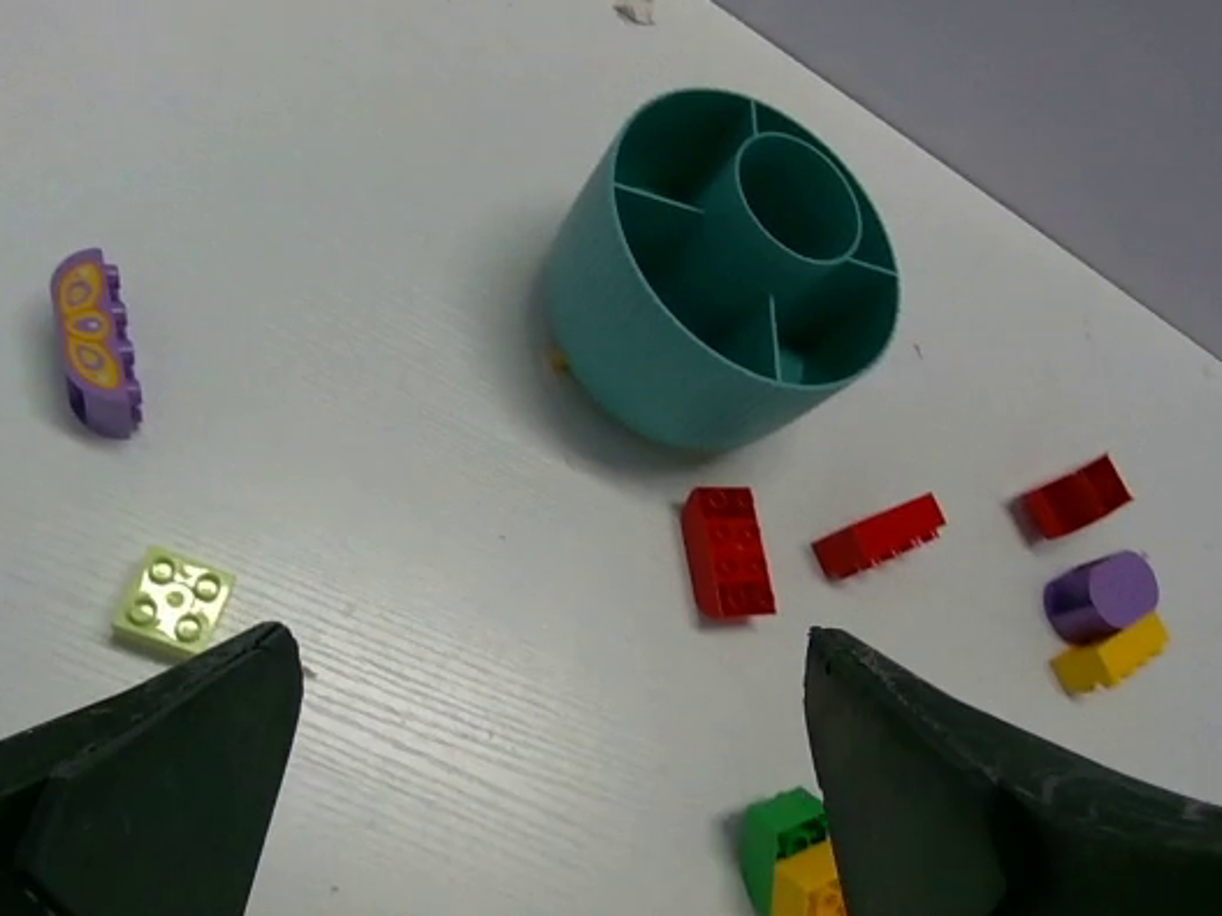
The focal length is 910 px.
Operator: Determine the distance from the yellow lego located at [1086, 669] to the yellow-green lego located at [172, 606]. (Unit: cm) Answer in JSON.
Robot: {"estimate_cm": 46.5}
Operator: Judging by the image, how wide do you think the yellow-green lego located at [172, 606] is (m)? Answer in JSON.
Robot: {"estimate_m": 0.031}
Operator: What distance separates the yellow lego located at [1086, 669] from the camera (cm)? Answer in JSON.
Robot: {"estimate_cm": 50.3}
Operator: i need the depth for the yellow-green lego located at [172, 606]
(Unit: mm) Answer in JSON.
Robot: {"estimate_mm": 319}
